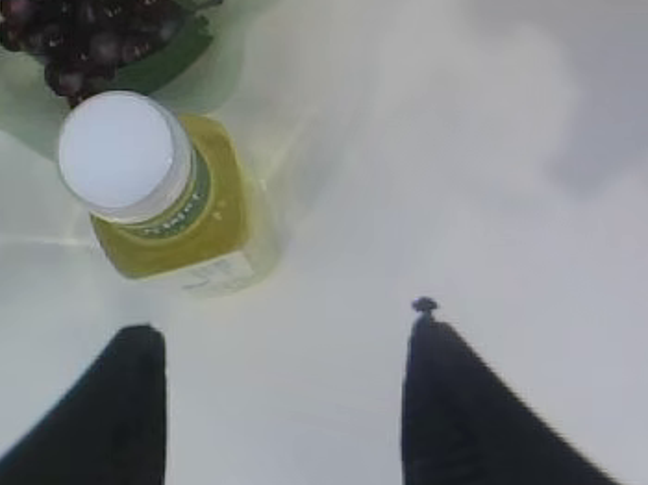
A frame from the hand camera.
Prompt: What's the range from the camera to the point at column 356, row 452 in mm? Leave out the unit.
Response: 463

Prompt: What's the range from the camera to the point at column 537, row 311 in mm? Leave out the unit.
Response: 469

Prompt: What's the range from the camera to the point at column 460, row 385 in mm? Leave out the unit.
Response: 103

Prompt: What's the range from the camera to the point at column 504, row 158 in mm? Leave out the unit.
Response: 481

